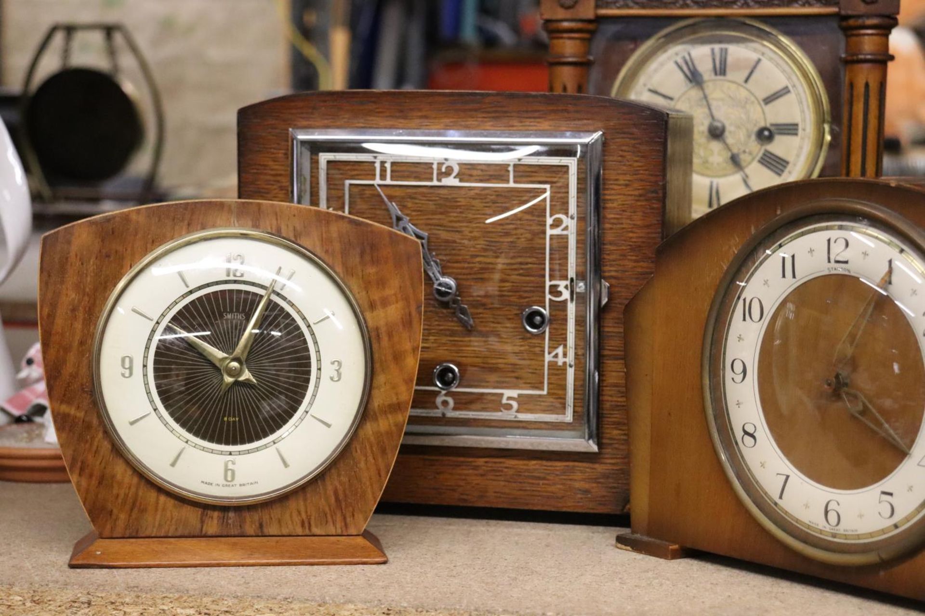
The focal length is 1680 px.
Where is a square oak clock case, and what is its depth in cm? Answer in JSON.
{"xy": [497, 269], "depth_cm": 86.8}
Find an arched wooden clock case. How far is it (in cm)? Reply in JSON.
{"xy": [191, 519], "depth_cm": 80.2}
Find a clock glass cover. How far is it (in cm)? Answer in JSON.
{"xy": [484, 271], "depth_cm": 86.8}
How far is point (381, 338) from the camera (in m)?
0.803
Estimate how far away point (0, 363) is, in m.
1.002
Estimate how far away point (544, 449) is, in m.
0.866
